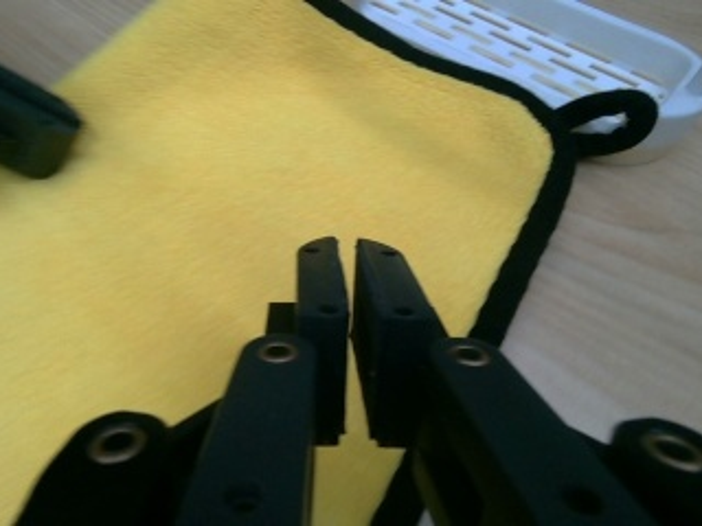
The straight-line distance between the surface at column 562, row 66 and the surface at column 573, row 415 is 6.3 in.
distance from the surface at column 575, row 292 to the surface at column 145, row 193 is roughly 6.0 in
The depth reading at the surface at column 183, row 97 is 7.4 in.
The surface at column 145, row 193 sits 6.4 in from the camera.
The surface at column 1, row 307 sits 5.3 in from the camera.
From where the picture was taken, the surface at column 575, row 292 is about 6.6 in away.
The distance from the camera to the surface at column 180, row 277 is 5.8 in.
